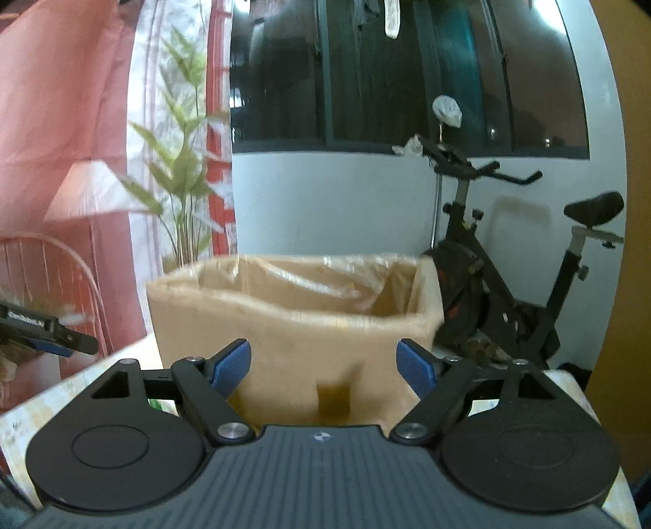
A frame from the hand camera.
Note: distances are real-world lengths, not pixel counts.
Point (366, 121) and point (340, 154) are 14 inches apart.
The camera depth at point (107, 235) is 22 inches.
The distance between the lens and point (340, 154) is 55 inches.
